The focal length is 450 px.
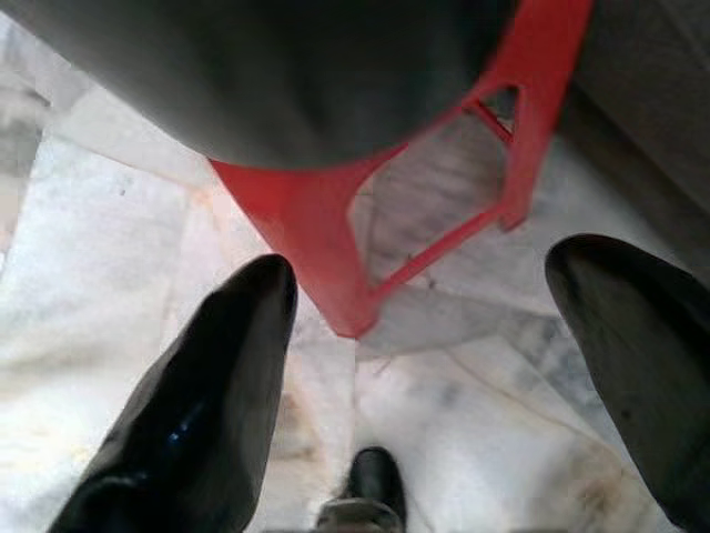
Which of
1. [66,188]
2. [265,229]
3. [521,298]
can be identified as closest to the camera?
[265,229]

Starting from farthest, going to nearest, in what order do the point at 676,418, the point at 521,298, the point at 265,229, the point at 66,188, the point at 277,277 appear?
the point at 66,188, the point at 521,298, the point at 265,229, the point at 277,277, the point at 676,418

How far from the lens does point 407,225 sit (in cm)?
69.8

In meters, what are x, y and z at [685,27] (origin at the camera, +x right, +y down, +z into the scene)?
(0.247, -0.176, 0.336)

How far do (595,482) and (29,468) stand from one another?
0.830 m

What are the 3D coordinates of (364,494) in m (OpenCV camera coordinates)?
(0.012, 0.297, 0.577)

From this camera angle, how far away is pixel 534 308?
0.649 meters

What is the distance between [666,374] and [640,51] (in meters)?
0.410

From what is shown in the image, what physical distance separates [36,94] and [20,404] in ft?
1.893

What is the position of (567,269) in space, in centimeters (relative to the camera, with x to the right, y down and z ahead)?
(4.3, 0.1, 9.1)

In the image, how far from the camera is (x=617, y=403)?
3.22 inches

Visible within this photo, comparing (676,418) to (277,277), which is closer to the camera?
(676,418)

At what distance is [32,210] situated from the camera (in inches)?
31.90

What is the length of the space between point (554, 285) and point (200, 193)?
2.447ft

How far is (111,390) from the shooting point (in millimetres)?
712

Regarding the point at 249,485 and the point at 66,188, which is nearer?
the point at 249,485

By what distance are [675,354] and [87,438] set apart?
2.721 ft

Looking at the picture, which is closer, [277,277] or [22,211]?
[277,277]

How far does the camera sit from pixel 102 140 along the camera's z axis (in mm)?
822

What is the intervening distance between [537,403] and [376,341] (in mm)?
238

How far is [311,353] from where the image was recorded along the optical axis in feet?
2.234

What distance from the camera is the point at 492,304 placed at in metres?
0.657

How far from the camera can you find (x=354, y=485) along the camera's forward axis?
599mm
